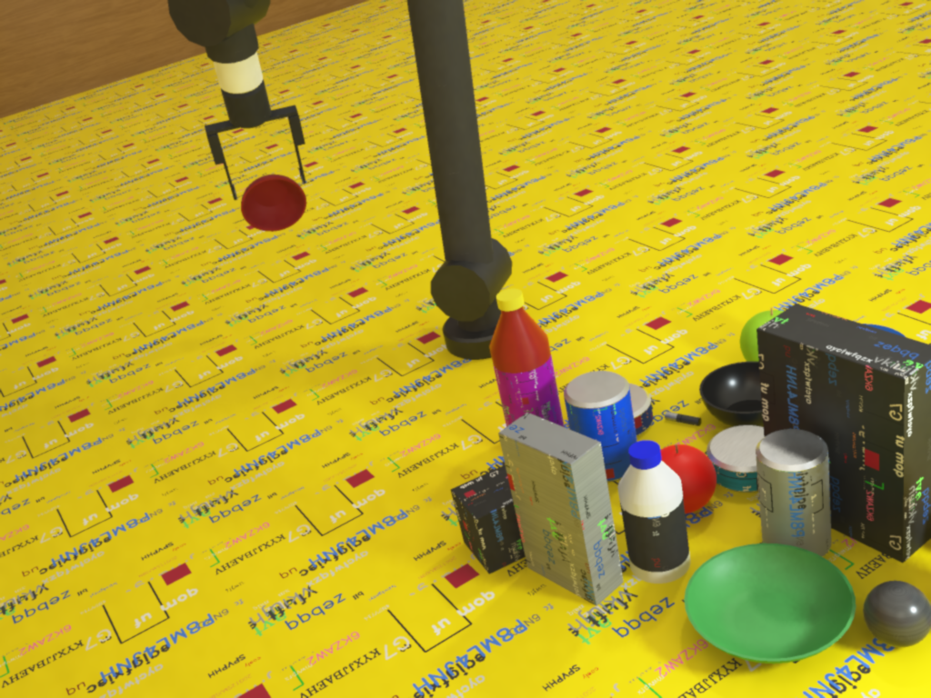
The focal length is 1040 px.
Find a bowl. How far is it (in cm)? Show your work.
Pixel: (273, 203)
Edges: (241, 203), (305, 203)
Apparent size = 305 - 241 = 64 px
Physical size ~ 9.5 cm
Distance = focal length * physical size / apparent size = 1040 * 9.5 / 64 = 154.4 cm
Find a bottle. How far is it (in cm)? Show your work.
Pixel: (654, 516)
Edges: (622, 516), (684, 507)
Apparent size = sqrt((684 - 622)**2 + (516 - 507)**2) = 63 px
Physical size ~ 6.0 cm
Distance = focal length * physical size / apparent size = 1040 * 6.0 / 63 = 99.0 cm
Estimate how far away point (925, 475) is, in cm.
97.3
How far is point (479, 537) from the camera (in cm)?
107.8
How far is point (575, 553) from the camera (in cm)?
101.3
